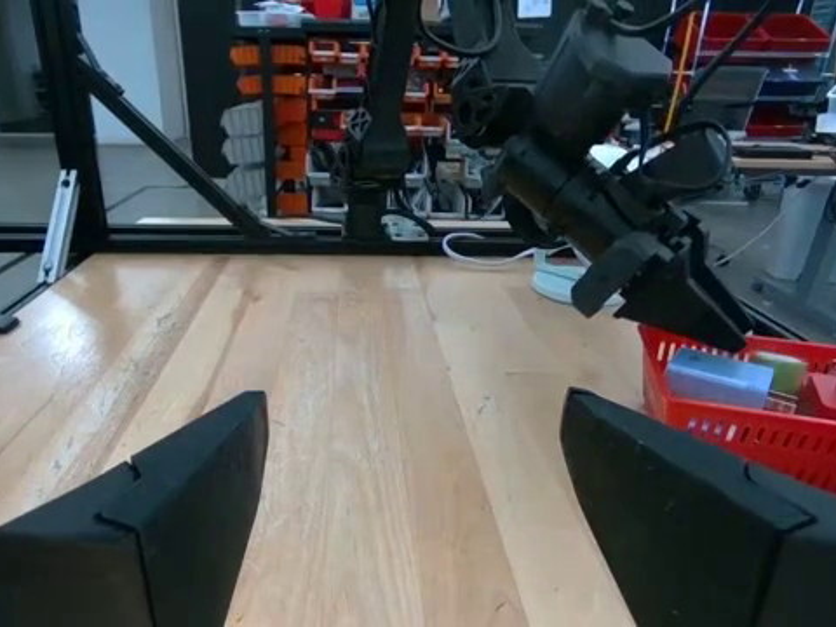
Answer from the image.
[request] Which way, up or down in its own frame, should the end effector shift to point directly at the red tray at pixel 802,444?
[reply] down
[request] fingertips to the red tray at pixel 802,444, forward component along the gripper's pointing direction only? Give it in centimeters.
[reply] 16.7 cm
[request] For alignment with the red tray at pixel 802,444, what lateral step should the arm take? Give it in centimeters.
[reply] right by 23.4 cm
